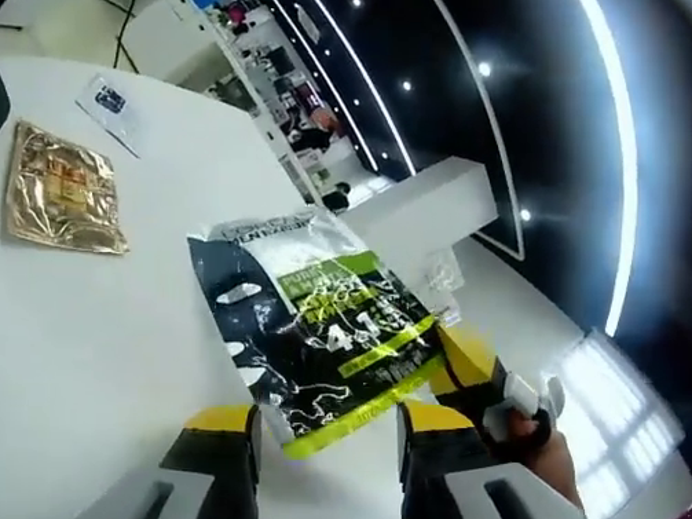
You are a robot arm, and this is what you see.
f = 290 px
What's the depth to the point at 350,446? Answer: 0.7 ft
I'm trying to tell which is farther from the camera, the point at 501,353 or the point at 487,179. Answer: the point at 487,179
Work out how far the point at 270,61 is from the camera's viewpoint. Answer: 13.1 ft
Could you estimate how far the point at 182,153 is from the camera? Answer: 0.7 ft
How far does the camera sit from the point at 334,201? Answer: 13.1 ft
